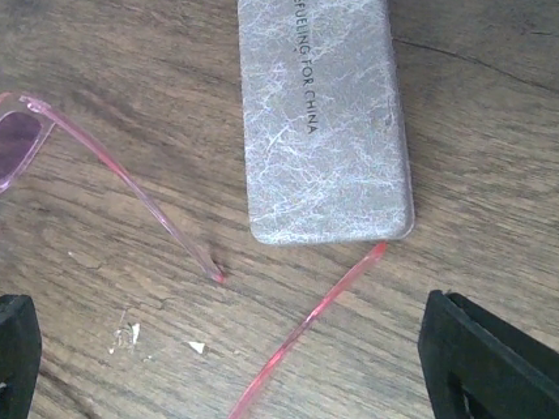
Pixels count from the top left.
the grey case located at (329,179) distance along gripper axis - 11.1 cm.
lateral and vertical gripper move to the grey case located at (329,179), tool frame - Right by 4.1 cm / down by 3.1 cm.
